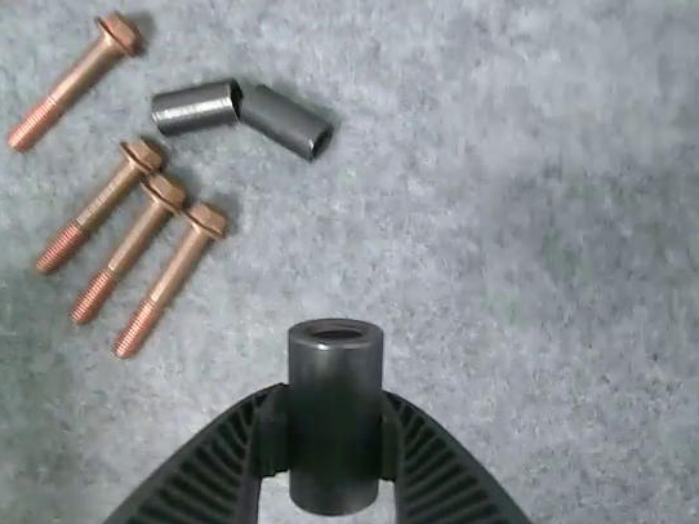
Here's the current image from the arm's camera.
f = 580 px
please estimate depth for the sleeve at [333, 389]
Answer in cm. 11.4 centimeters
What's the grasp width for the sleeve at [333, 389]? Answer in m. 0.019 meters
